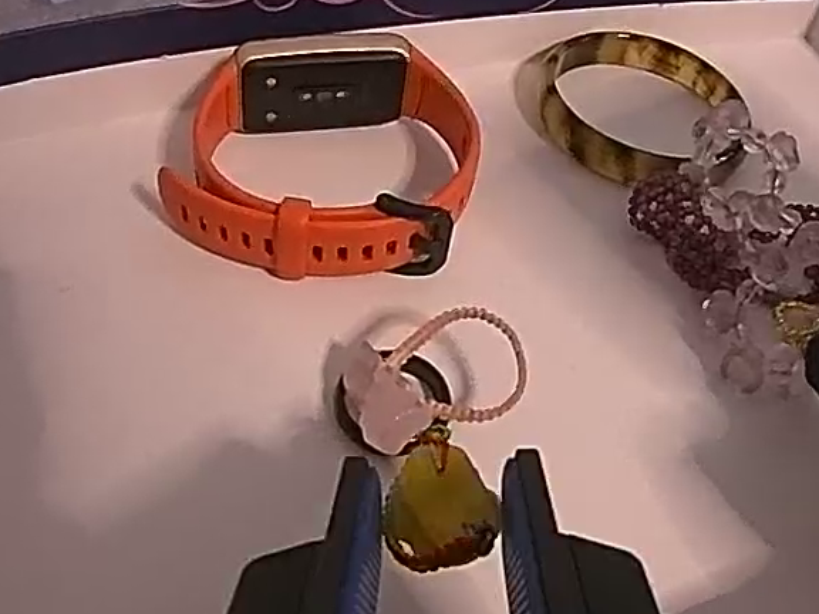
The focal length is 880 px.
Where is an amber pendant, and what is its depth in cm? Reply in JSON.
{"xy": [438, 519], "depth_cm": 12.2}
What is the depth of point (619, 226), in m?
0.210
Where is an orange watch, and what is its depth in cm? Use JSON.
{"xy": [320, 83], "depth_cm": 20.8}
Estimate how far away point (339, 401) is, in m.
0.166
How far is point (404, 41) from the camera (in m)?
0.210
